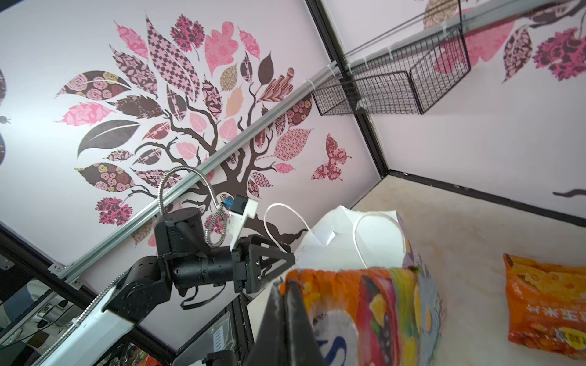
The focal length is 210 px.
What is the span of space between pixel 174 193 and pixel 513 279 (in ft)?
2.593

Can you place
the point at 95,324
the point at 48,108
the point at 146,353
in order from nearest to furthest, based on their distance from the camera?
the point at 95,324
the point at 48,108
the point at 146,353

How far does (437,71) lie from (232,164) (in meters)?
0.600

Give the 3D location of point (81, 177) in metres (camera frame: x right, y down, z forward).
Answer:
(-0.541, 0.011, 0.546)

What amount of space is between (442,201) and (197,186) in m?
0.743

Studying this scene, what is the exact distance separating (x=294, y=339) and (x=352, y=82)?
0.735m

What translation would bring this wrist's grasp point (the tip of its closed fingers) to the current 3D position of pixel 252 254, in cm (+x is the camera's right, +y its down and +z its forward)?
(-5.0, 7.0, 23.1)

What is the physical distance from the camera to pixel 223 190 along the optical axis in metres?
0.680

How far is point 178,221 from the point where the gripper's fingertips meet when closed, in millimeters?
284

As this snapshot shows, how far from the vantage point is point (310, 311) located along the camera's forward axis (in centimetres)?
9.6

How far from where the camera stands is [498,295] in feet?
1.276

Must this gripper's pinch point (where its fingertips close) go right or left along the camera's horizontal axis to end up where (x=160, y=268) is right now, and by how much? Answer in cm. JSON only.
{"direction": "left", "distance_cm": 19.6}

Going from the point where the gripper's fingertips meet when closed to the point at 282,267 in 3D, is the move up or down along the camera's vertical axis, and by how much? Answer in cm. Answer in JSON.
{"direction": "down", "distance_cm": 9.7}

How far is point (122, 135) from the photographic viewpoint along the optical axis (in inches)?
22.04

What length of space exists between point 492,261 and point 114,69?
3.210 ft

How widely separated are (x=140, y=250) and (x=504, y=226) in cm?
96.2

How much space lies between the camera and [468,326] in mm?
378

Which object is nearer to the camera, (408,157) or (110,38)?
(110,38)

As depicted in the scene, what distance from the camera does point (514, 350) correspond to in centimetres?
33.1

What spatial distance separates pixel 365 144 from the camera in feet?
2.747

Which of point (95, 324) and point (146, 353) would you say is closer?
point (95, 324)

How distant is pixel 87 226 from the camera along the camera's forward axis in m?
0.571

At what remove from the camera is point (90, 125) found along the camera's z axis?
1.750 feet

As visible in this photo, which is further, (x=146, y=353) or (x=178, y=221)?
(x=146, y=353)

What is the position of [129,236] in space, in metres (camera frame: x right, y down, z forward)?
(-0.461, 0.175, 0.610)

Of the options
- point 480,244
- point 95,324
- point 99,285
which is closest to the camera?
point 95,324

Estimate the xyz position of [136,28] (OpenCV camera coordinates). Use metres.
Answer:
(-0.380, -0.351, 0.528)
